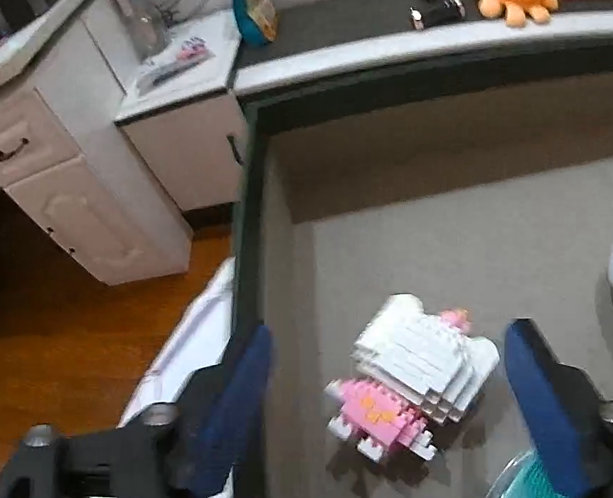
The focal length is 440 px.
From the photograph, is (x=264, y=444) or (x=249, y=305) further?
(x=249, y=305)

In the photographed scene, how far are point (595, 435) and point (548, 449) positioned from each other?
13mm

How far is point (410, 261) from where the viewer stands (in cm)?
17.8

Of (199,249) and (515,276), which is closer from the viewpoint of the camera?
(515,276)

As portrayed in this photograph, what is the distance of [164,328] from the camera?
1103 millimetres

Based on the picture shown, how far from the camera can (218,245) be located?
47.46 inches

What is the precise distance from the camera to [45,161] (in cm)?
81.1

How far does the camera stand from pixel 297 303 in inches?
6.96

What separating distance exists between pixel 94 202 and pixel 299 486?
95.3 cm

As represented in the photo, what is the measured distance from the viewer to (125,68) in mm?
968

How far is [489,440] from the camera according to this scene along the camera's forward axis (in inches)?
5.11

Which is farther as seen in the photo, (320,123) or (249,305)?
(320,123)

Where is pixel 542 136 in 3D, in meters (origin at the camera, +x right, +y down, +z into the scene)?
(0.109, -0.052, 0.179)

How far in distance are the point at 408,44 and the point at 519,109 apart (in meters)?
0.719

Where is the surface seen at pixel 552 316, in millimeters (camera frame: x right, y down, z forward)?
(91, 27, 145)

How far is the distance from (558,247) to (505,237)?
2.4 cm

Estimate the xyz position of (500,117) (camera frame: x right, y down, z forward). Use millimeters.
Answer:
(86, -59, 176)

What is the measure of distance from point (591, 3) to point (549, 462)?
108.4 centimetres

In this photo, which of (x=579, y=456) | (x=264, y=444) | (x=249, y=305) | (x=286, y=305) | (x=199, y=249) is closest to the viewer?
(x=579, y=456)

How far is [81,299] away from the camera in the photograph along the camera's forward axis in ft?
4.116

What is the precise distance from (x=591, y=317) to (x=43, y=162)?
97.8cm

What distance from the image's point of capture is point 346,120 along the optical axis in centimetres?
18.2

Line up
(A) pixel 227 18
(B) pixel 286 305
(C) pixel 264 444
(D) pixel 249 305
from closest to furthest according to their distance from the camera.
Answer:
(C) pixel 264 444 < (D) pixel 249 305 < (B) pixel 286 305 < (A) pixel 227 18
